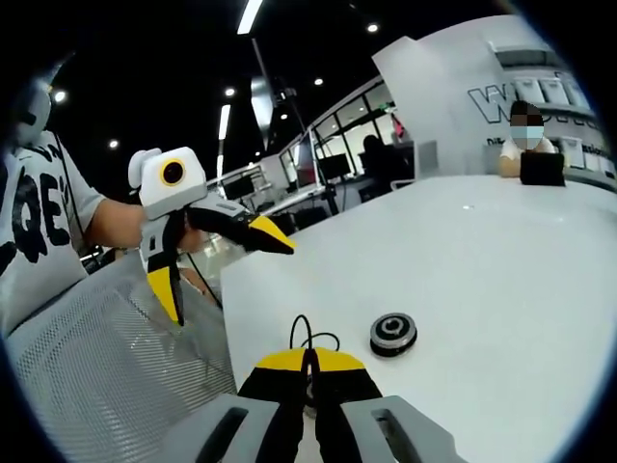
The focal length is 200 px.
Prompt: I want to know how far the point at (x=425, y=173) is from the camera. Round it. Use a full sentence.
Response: Relative to the camera, the point at (x=425, y=173) sits at a depth of 154 cm.

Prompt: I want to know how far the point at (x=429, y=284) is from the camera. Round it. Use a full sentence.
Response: Relative to the camera, the point at (x=429, y=284) sits at a depth of 22 cm.

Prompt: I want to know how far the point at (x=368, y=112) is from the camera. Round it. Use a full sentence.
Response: Relative to the camera, the point at (x=368, y=112) sits at a depth of 296 cm.

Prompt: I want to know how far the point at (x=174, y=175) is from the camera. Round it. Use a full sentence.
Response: Relative to the camera, the point at (x=174, y=175) sits at a depth of 17 cm.

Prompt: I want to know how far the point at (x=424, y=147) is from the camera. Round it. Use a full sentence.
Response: Relative to the camera, the point at (x=424, y=147) sits at a depth of 144 cm.

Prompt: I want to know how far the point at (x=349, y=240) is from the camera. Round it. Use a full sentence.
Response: Relative to the camera, the point at (x=349, y=240) sits at a depth of 47 cm.

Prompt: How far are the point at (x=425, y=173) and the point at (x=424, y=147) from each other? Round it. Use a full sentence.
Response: Measured in 3D, the distance from the point at (x=425, y=173) to the point at (x=424, y=147) is 24 cm.

